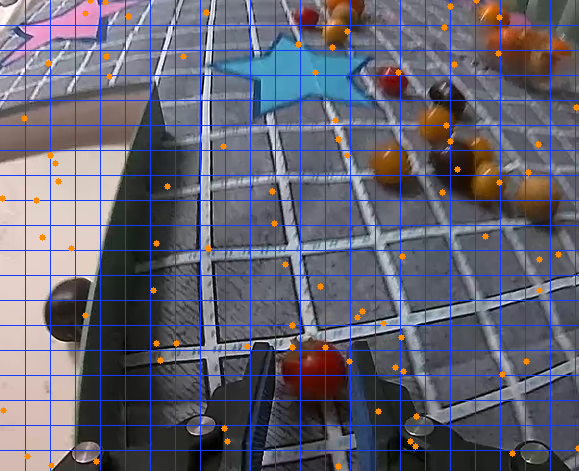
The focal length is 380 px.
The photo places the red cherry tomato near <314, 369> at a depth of 11.7 centimeters.
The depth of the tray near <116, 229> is 13.6 centimeters.
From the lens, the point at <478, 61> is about 31.3 centimeters away.
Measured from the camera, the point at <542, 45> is 26.6 centimeters away.
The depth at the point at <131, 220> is 15.5 centimeters.
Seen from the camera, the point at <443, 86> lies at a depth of 23.2 centimeters.
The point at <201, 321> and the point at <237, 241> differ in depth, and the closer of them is the point at <201, 321>.
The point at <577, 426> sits 11.6 centimeters from the camera.
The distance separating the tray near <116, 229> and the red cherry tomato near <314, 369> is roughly 8.9 centimeters.
